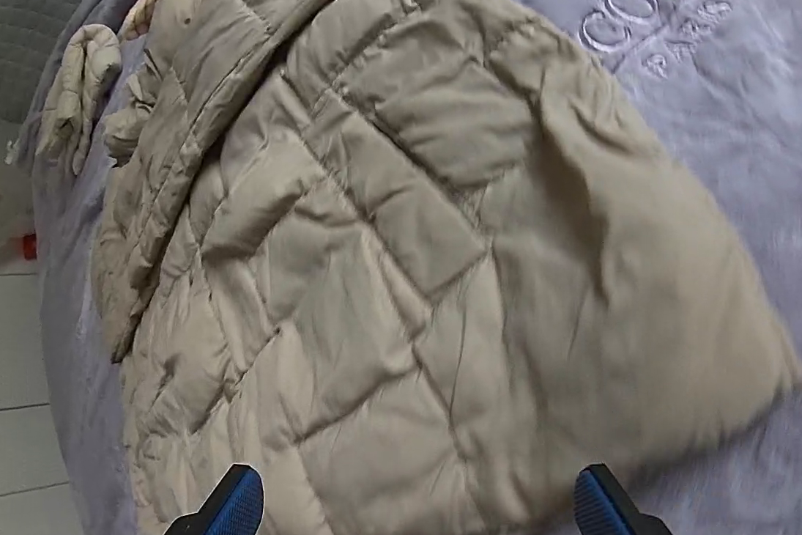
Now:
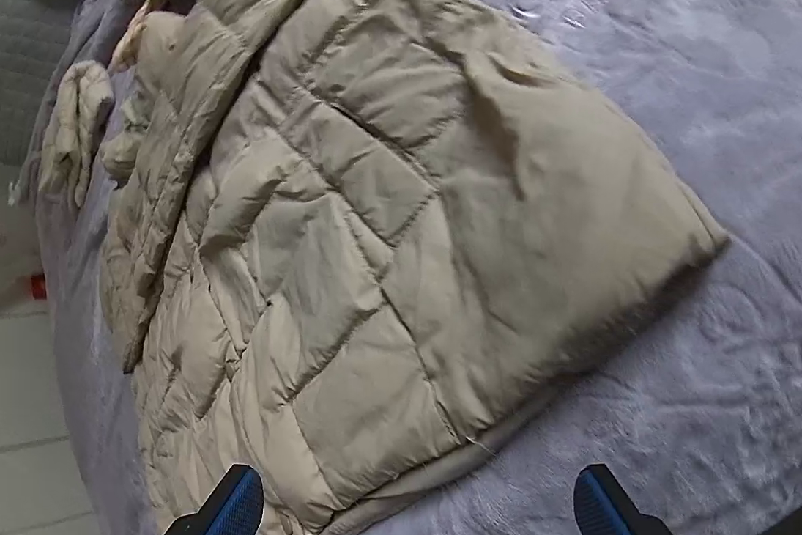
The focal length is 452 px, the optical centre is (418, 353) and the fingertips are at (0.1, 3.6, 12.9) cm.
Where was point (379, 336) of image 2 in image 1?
[409, 405]
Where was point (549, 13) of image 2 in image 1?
[630, 53]
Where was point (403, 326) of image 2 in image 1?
[437, 399]
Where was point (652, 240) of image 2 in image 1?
[741, 383]
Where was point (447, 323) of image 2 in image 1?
[490, 409]
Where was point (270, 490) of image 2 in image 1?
[268, 527]
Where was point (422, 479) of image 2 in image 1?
out of view
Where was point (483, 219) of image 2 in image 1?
[548, 304]
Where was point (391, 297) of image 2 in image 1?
[425, 362]
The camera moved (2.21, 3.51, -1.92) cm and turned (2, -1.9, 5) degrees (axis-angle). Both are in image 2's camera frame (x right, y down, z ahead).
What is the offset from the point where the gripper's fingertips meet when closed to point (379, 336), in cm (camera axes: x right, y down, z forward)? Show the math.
Same point in image 1: (409, 405)
Lens distortion: small
Without the rotation = (409, 405) rotated by (-2, 1.9, -5) degrees = (429, 421)
Shift in y = 421 - 336 = 85 px
Pixels from centre = 421 - 353 = 68 px
Depth = (focal length × move down - pixels from centre × move ahead) / shift = (452 × 3.51 - 68 × (-1.92)) / 85 = (1586.52 - (-130.56)) / 85 = 1717.08 / 85 = 20.2 cm
Right of the camera = (x - centre x) × depth / focal length = (379 - 418) × 20.2 / 452 = -1.7 cm
Down from the camera = (y - centre y) × depth / focal length = (336 - 353) × 20.2 / 452 = -0.8 cm
Offset = (right, down, depth) - fingertips = (-1.7, -0.8, 20.2) - (0.1, 3.6, 12.9) = (-1.8, -4.4, 7.3) cm
Between the fingers? no
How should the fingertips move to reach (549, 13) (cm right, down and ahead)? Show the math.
Same point in image 1: (630, 53)
Lens distortion: too large to triangulate
Depth ≈ 17.5 cm
Right of the camera ≈ 6.7 cm
Down from the camera ≈ -17.4 cm
Offset = (right, down, depth) - fingertips = (6.7, -17.4, 17.5) - (0.1, 3.6, 12.9) = (6.6, -21.0, 4.6) cm
Between the fingers? no
